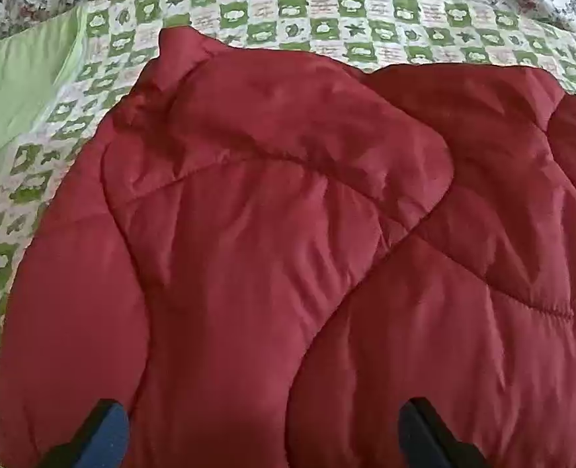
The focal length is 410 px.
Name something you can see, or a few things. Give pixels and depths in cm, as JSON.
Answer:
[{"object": "folded red quilted jacket", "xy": [348, 271], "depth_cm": 15.8}]

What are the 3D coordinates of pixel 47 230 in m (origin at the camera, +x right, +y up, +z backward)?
(-0.122, 0.005, -0.182)

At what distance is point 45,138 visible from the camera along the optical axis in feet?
1.271

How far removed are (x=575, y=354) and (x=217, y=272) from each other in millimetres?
149

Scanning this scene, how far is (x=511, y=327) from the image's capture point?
0.135 m

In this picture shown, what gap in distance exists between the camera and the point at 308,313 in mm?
150

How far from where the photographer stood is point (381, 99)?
239 millimetres

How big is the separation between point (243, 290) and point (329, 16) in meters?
0.486

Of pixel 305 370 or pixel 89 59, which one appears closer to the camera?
pixel 305 370

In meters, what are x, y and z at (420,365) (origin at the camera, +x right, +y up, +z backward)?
(0.047, -0.044, -0.132)

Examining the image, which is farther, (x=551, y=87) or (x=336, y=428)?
(x=551, y=87)

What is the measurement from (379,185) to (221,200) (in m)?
0.071

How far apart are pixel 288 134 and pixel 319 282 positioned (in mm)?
85

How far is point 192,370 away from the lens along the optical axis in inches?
5.55

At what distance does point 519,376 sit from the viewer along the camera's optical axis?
4.90 inches

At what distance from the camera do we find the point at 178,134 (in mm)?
217

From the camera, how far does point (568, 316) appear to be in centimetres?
13.5

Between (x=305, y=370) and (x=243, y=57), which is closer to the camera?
(x=305, y=370)
